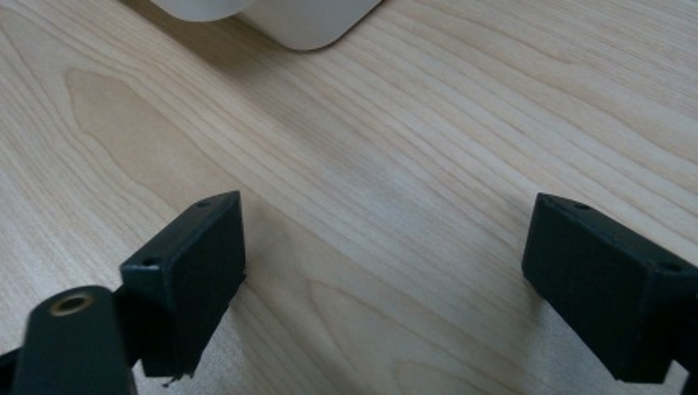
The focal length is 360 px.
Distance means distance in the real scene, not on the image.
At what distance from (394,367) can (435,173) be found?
0.059m

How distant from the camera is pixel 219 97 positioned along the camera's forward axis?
131 mm

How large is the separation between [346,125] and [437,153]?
32 millimetres

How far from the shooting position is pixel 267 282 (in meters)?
0.099

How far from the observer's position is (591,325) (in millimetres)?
69

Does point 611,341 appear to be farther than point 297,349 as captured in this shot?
No

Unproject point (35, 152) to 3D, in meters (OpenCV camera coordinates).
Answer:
(-0.106, -0.015, 0.121)

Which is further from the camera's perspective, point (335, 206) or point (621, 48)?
point (621, 48)

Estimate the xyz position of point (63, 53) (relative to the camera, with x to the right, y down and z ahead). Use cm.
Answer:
(-11.5, -5.8, 14.3)

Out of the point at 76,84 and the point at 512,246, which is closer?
the point at 512,246

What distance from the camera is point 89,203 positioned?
0.364ft

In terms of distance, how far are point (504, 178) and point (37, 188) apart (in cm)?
15.0

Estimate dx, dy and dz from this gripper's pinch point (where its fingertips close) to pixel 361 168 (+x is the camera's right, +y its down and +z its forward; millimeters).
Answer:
(-5, -16, 4)

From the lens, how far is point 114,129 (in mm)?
125

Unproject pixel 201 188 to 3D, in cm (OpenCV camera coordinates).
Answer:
(-4.6, -0.3, 11.3)

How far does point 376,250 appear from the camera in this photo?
0.103 meters

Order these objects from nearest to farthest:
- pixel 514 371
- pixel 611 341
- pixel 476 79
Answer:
pixel 611 341 → pixel 514 371 → pixel 476 79

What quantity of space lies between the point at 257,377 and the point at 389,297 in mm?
39

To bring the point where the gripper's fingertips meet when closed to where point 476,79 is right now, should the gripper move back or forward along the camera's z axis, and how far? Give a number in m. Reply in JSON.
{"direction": "forward", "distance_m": 0.022}

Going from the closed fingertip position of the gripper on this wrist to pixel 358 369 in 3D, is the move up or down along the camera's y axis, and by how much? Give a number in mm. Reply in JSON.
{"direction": "down", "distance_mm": 36}

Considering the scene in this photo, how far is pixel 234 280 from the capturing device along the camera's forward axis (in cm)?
9.3

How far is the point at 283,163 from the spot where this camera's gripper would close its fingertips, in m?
0.035

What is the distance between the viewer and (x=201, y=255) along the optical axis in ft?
0.230

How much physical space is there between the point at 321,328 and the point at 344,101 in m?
0.078

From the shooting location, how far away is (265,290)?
9.8cm

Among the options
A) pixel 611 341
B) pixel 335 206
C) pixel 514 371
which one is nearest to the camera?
pixel 611 341

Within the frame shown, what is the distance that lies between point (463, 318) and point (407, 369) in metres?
0.020
